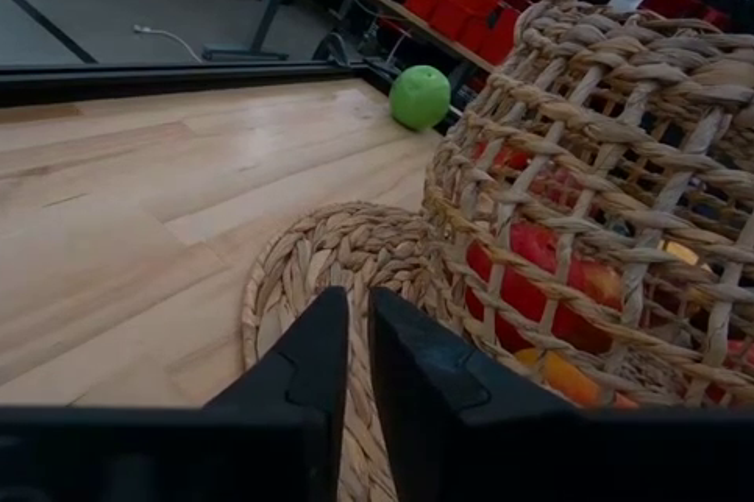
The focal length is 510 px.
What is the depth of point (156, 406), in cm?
22.0
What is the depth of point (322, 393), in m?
0.06
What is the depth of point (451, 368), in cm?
6.9
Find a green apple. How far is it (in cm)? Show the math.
Location: (420, 94)
Edges: (419, 66), (419, 130)
Apparent size = 130 - 66 = 64 px
True size ≈ 8.4 cm
Distance = focal length · true size / apparent size = 510 · 8.4 / 64 = 66.9 cm
